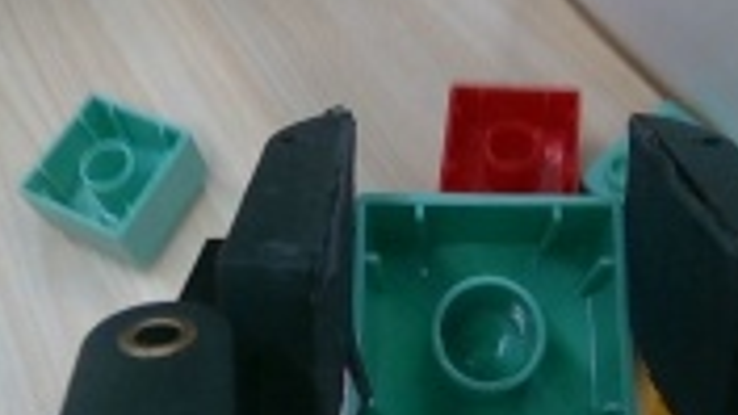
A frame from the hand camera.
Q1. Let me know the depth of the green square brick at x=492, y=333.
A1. In this image, the depth of the green square brick at x=492, y=333 is roughly 4.0 inches.

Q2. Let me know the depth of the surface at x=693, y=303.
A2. In this image, the depth of the surface at x=693, y=303 is roughly 3.2 inches.

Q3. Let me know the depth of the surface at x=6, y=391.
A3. In this image, the depth of the surface at x=6, y=391 is roughly 8.9 inches.

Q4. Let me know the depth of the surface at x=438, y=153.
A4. In this image, the depth of the surface at x=438, y=153 is roughly 9.4 inches.

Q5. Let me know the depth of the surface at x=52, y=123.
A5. In this image, the depth of the surface at x=52, y=123 is roughly 10.3 inches.

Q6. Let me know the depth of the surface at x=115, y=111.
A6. In this image, the depth of the surface at x=115, y=111 is roughly 9.2 inches.

